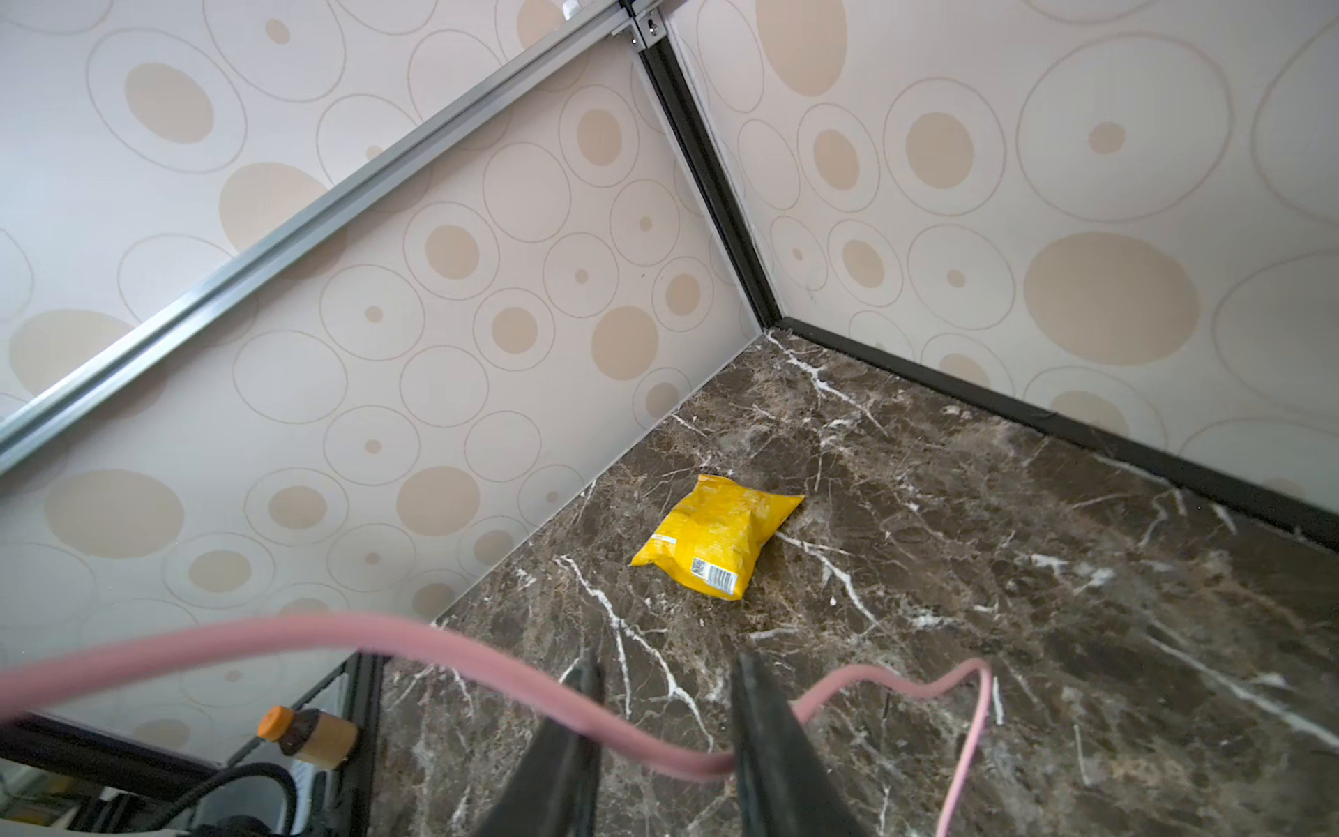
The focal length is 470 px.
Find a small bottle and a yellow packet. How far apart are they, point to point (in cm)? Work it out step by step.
Small bottle: at (314, 736), depth ≈ 51.2 cm
Yellow packet: at (704, 545), depth ≈ 42.1 cm
Offset across the image ≈ 47.4 cm
Depth offset = 51.2 - 42.1 = 9.1 cm
Straight-line distance = √(offset across the image² + depth offset²) = √(47.4² + 9.1²) = 48.3 cm
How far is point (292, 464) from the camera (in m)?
0.565
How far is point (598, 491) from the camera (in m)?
0.651
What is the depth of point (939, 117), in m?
0.354
